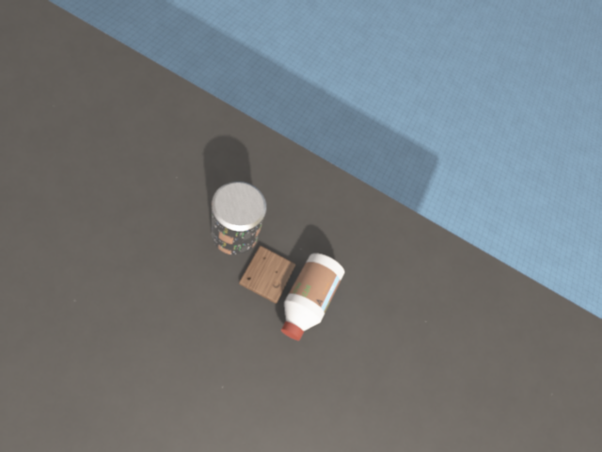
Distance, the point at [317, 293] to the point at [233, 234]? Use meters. 0.146
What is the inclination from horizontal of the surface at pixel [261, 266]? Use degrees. 0
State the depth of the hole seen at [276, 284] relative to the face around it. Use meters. 0.003
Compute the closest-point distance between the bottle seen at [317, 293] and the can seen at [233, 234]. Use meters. 0.085
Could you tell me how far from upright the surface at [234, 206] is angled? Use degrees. 90
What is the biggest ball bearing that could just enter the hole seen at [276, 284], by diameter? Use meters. 0.011
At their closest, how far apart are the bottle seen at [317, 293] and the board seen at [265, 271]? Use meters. 0.014
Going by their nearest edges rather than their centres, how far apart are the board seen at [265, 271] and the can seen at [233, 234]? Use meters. 0.009
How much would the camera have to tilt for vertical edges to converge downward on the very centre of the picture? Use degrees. 26
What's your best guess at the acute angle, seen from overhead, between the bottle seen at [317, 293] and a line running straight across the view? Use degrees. 62
